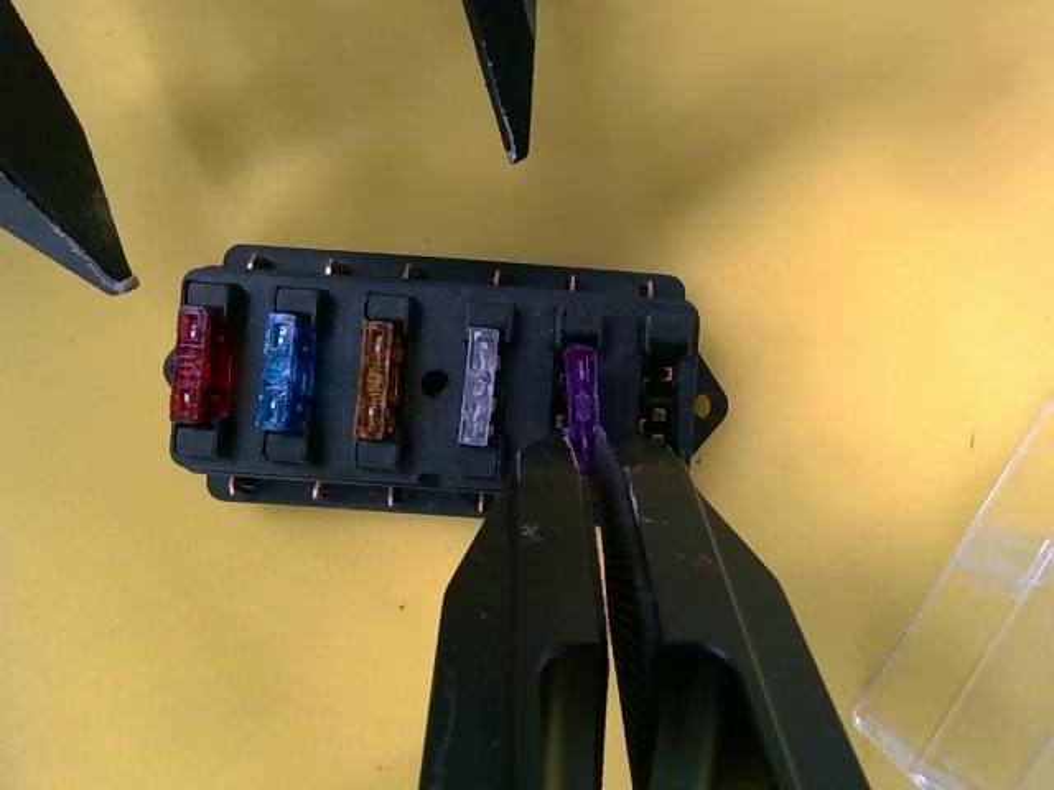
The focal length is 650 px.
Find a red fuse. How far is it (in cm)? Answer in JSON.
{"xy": [200, 402], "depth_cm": 11.3}
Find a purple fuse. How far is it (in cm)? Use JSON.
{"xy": [580, 357], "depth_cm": 11.2}
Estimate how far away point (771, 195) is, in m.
0.14
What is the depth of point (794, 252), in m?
0.14
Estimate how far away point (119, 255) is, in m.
0.11
